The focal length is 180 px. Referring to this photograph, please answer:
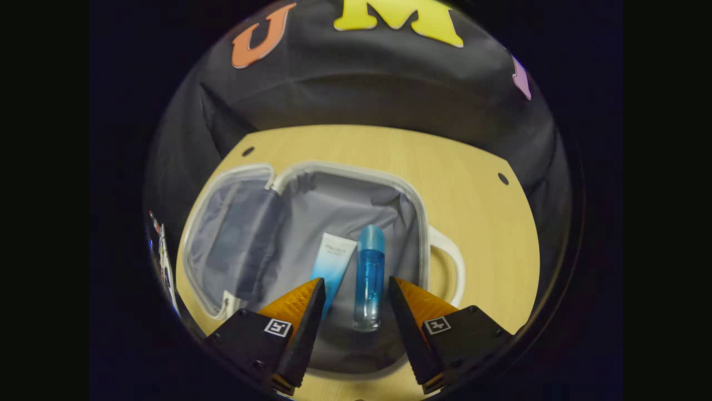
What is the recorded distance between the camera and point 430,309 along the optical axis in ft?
0.284

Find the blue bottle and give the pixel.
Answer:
(369, 278)

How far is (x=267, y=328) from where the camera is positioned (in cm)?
6.1

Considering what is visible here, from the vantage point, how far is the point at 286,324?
0.069m

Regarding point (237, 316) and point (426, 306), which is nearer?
point (237, 316)

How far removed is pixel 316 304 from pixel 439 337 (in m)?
0.083

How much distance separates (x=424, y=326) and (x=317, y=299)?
0.078 meters

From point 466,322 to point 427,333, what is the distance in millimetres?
22

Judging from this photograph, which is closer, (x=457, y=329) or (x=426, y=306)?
(x=457, y=329)

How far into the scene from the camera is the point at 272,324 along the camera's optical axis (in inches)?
2.58

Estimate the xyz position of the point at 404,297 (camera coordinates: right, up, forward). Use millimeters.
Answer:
(33, -60, 107)

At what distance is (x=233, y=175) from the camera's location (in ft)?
0.995

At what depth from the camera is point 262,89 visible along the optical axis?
1.327 feet

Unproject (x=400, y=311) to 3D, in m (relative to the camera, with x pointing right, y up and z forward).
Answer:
(0.030, -0.067, 0.099)

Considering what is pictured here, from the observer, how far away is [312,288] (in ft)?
0.421

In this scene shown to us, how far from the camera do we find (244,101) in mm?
414

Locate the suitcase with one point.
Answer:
(345, 174)

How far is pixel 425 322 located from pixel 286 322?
0.221 ft
